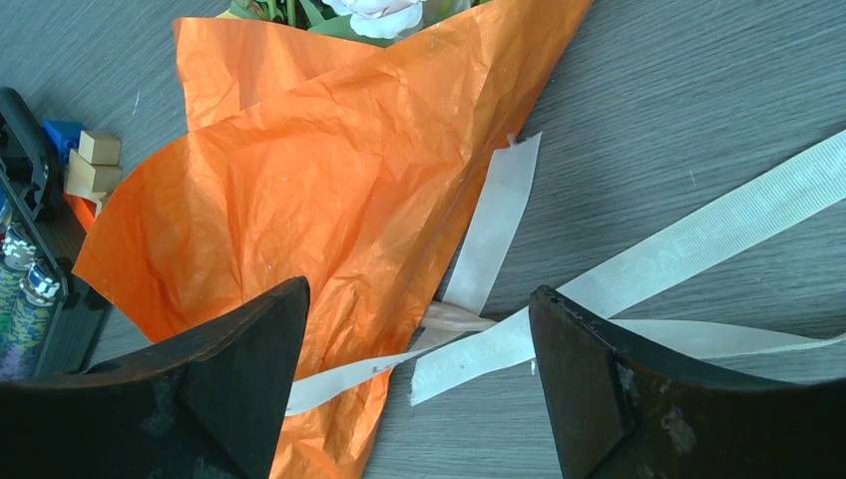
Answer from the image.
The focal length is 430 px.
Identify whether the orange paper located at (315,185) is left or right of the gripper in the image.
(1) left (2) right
1
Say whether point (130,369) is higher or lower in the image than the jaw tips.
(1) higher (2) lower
2
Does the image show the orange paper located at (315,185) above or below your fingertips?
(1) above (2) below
1
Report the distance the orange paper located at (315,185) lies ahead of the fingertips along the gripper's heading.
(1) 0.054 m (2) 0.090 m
2
